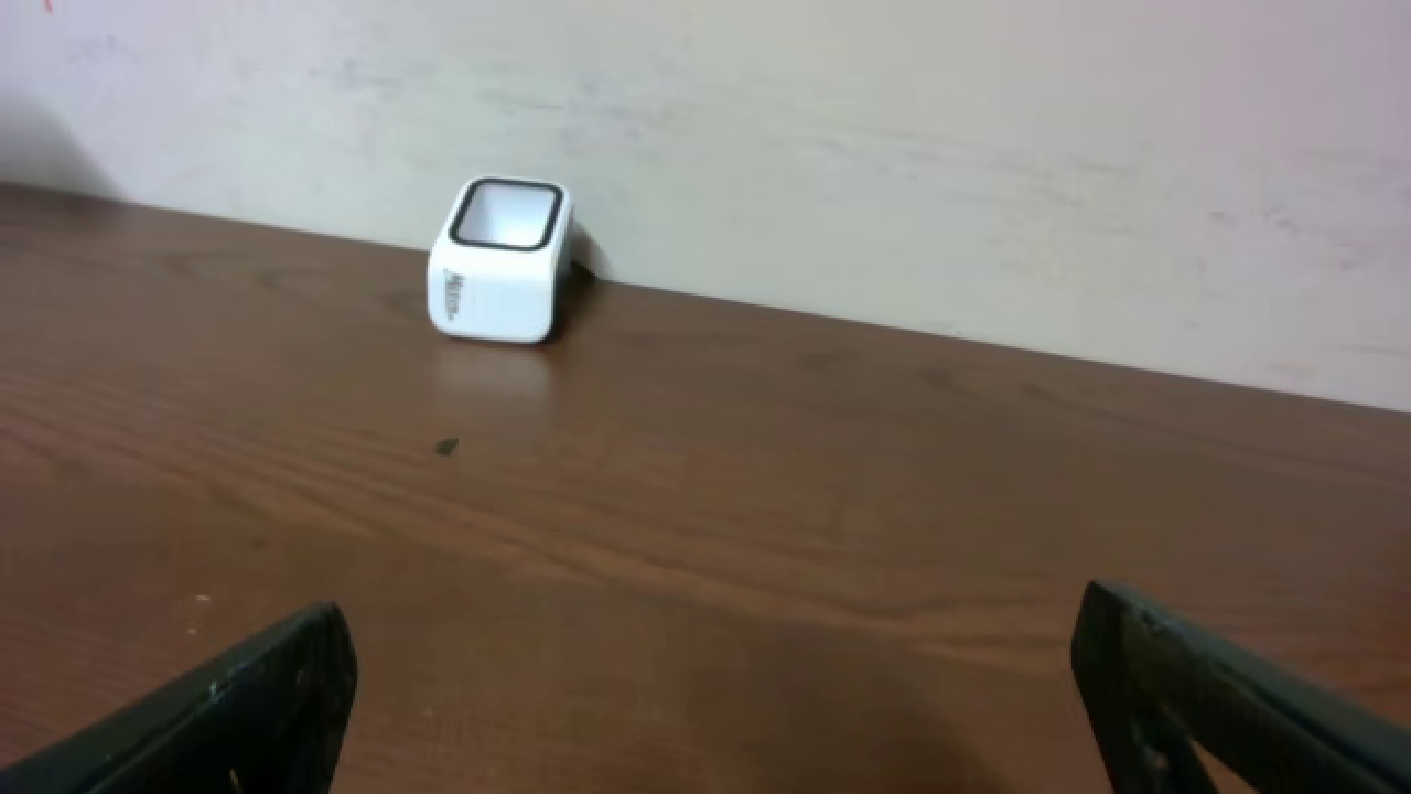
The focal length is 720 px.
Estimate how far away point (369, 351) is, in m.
0.474
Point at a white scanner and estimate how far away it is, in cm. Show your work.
Pixel: (497, 265)
Opposite edges: (432, 251), (567, 266)
Apparent size = √((567 − 432)² + (266 − 251)²) = 136 px
True size ≈ 8.9 cm
Depth = focal length × true size ÷ apparent size = 720 × 8.9 ÷ 136 = 47.1 cm
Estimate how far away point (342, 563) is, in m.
0.315
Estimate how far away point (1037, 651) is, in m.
0.310
